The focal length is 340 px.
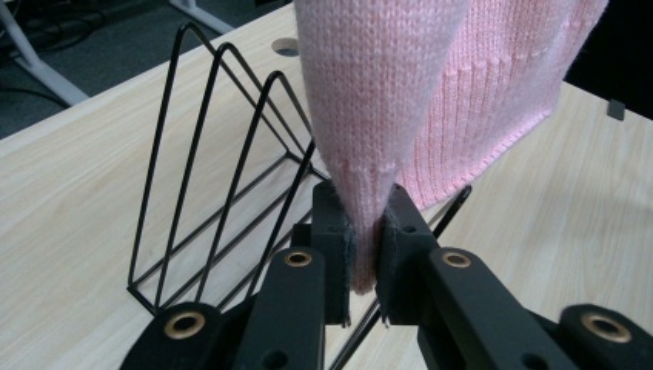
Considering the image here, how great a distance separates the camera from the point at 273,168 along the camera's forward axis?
0.35 metres

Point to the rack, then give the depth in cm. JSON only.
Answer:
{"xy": [224, 162], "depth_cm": 34.7}

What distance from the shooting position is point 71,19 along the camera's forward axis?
1707mm

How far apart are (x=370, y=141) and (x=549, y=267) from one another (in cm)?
33.3

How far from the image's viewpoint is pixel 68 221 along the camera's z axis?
28.8 cm

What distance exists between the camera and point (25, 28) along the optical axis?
158.6 centimetres

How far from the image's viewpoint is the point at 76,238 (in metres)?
0.28

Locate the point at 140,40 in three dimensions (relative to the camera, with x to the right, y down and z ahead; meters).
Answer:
(-0.944, -0.733, 1.686)

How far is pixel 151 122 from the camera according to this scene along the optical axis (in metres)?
0.37

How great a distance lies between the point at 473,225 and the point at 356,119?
0.31 metres

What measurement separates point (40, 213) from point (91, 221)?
4.4 centimetres

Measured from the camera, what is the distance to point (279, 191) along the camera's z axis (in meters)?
0.33

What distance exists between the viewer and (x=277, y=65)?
0.46 m

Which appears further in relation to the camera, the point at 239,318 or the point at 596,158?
the point at 596,158

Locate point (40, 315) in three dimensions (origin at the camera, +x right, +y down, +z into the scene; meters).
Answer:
(-0.209, 0.095, 0.243)

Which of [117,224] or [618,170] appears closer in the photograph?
[117,224]

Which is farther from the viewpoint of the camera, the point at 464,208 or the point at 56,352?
the point at 464,208

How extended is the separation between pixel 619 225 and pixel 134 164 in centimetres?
51.8
